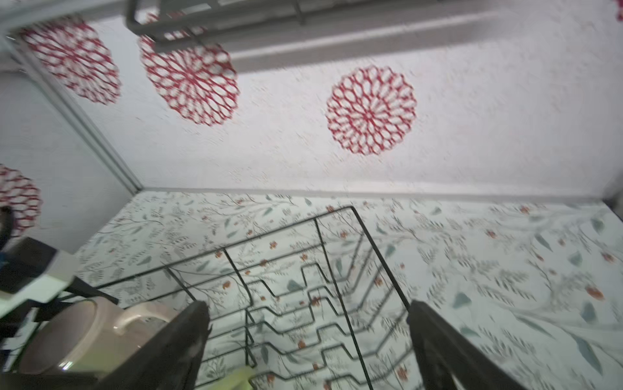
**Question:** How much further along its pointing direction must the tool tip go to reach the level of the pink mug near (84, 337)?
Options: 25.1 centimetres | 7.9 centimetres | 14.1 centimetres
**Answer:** 7.9 centimetres

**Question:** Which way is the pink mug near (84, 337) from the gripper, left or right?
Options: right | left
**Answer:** left

